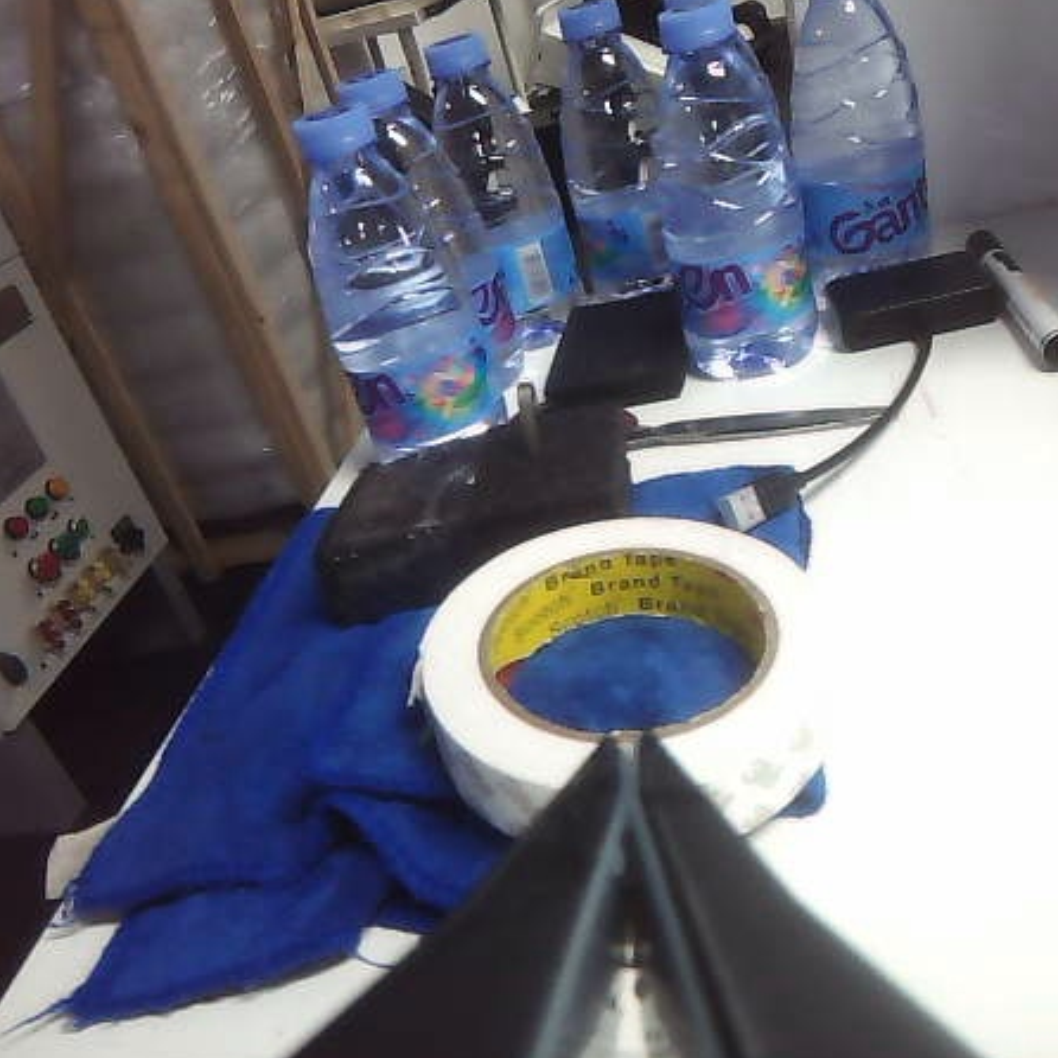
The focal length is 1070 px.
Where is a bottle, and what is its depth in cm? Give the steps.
Location: (734, 228)
Edges: (689, 9), (761, 372)
Span in pixels = √((761 - 689)² + (372 - 9)²) = 370 px
Real span ≈ 16.5 cm
Depth = focal length · real span / span in pixels = 1070 · 16.5 / 370 = 47.7 cm
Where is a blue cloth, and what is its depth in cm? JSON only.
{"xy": [302, 819], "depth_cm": 31.9}
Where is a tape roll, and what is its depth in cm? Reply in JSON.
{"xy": [750, 750], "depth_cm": 27.3}
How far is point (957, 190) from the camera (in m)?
0.655
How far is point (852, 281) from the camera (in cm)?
55.3
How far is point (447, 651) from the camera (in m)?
0.312
